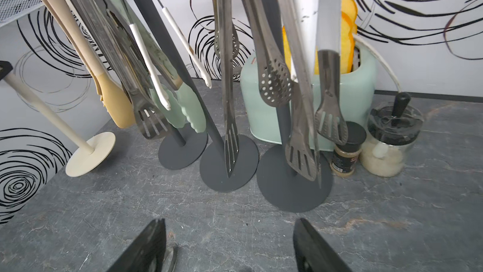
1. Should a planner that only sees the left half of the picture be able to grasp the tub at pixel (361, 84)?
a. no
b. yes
a. no
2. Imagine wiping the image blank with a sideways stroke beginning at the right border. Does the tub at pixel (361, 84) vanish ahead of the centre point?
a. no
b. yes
b. yes
